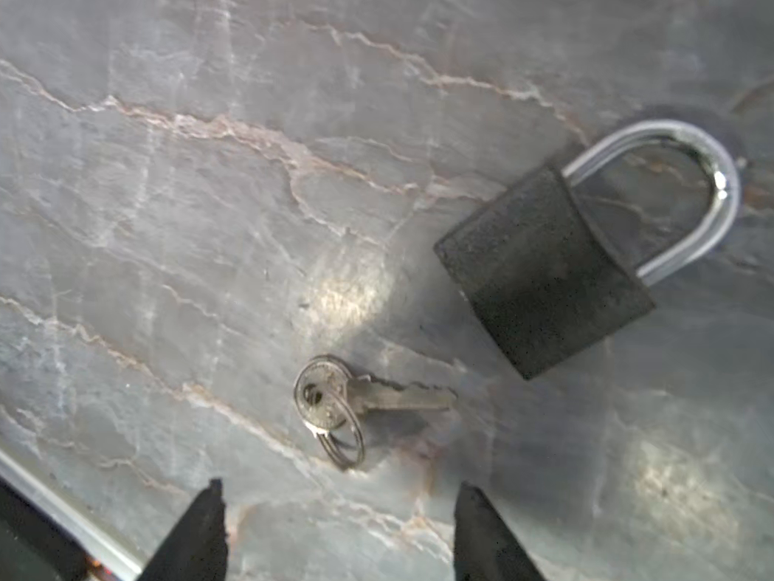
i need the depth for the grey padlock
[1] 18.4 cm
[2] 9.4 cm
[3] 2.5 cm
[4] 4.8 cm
2

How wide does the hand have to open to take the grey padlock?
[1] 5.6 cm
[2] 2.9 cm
2

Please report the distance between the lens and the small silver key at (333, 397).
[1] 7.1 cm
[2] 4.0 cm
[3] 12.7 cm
3

